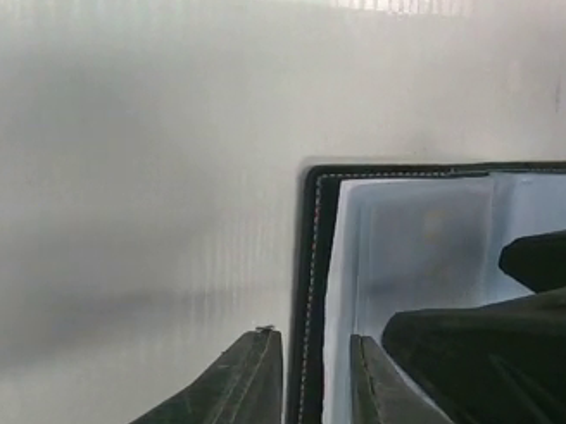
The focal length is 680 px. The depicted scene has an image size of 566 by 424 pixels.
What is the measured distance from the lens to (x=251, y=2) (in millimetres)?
198

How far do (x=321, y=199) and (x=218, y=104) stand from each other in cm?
4.5

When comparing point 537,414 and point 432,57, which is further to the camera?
point 432,57

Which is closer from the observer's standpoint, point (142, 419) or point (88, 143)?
point (142, 419)

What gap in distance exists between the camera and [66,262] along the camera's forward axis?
188 millimetres

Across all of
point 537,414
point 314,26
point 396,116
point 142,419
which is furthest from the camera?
point 396,116

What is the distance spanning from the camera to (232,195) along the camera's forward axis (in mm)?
207

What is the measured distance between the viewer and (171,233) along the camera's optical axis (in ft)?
0.66

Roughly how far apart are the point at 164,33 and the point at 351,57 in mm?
60

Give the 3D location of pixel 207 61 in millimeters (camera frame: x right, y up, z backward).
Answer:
(-21, 42, -195)

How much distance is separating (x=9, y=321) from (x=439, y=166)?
0.489 ft

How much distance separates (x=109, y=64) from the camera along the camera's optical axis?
183 millimetres

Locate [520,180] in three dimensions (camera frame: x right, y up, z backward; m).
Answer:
(0.092, 0.012, -0.257)

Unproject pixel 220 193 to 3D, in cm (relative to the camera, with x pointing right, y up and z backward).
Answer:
(-1.9, 0.5, -20.5)

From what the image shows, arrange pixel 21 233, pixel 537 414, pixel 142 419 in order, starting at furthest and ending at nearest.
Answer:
pixel 21 233 → pixel 537 414 → pixel 142 419

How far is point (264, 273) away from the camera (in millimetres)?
218

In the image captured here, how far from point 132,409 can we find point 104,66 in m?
0.10

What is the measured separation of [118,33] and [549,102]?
6.60 inches

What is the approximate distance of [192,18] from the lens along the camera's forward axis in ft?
0.63

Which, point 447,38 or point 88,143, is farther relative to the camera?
point 447,38

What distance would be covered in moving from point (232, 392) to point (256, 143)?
116 millimetres

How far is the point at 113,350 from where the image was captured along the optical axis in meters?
0.20

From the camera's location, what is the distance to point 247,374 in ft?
0.36
